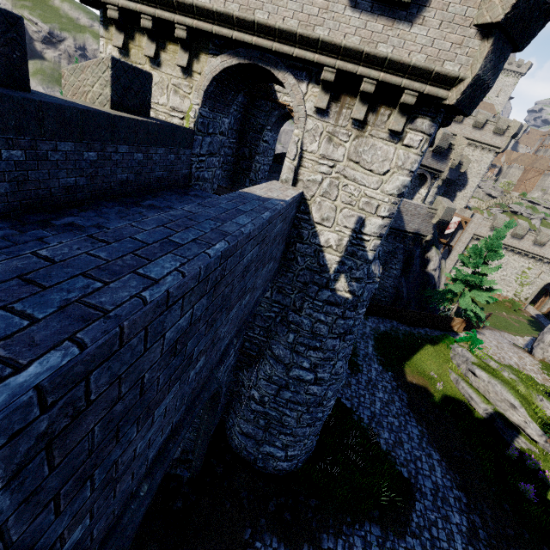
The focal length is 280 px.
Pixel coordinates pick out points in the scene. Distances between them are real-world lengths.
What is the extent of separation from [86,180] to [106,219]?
0.93 metres

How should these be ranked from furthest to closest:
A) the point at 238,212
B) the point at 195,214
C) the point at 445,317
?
1. the point at 445,317
2. the point at 238,212
3. the point at 195,214

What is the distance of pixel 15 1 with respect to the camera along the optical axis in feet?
208

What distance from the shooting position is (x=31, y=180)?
170 inches

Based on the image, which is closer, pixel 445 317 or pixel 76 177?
pixel 76 177

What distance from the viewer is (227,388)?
11516mm

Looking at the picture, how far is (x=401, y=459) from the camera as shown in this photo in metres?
13.7

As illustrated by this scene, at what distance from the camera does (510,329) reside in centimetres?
3434

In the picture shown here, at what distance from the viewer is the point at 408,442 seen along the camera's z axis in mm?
14641

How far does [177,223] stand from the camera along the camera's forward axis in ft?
10.1

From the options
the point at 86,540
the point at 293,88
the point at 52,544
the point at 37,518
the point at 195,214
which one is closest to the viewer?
the point at 37,518

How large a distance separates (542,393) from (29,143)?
2722 centimetres

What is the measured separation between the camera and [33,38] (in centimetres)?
6450

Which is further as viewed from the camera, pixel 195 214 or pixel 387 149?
pixel 387 149

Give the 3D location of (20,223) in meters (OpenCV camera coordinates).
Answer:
(-3.85, -0.77, 4.16)

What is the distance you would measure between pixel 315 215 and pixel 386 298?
22.7 metres

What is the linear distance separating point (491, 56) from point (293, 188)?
16.4ft

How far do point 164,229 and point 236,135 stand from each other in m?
14.2

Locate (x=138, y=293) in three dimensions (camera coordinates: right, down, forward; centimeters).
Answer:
(-90, 12, 181)

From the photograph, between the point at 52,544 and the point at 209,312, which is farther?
the point at 209,312

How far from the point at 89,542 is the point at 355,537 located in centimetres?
1207

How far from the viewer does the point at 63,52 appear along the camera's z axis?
66938 mm

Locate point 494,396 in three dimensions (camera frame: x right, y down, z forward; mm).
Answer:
(13985, 7745, 17516)
